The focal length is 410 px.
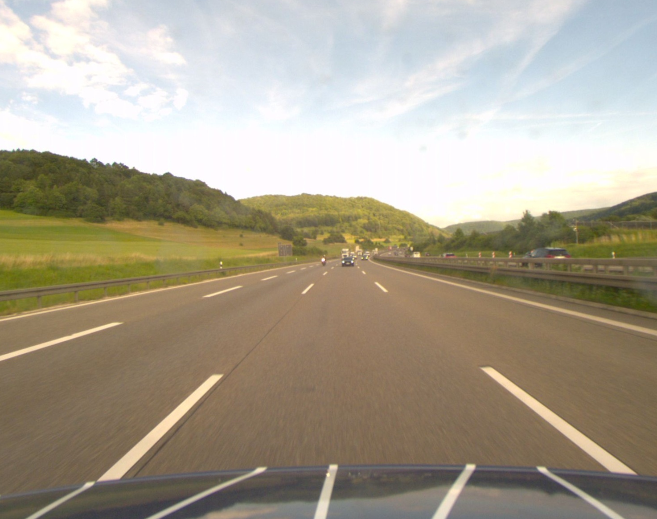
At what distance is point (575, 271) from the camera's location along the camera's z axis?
13.6 m

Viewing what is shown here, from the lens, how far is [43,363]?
690cm

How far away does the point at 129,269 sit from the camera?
107 ft

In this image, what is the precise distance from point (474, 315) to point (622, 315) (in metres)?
3.29

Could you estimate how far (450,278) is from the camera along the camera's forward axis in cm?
2448

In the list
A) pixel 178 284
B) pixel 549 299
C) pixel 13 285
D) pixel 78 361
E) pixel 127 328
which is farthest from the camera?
pixel 178 284

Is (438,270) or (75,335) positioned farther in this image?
(438,270)

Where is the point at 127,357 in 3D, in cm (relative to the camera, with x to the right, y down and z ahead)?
(-349, 171, 710)

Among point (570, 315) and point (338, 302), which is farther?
point (338, 302)

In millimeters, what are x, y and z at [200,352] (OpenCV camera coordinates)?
(-2312, 1677, 7347)

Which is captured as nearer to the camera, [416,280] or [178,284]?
[416,280]

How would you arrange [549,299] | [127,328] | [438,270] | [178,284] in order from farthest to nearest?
[438,270]
[178,284]
[549,299]
[127,328]

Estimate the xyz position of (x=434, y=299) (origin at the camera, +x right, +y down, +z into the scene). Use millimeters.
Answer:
(3750, 1393, 14240)

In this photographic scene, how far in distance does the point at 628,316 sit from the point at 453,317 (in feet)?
12.6

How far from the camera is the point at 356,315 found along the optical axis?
11.1 meters

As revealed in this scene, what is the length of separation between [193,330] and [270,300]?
607 centimetres

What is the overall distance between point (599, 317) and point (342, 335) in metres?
6.17

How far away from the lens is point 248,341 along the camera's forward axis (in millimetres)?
8190

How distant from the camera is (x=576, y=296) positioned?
11989 mm

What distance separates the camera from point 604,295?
10.8m

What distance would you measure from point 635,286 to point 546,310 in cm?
204

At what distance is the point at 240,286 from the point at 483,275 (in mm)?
13057

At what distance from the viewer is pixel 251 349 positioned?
7.44m
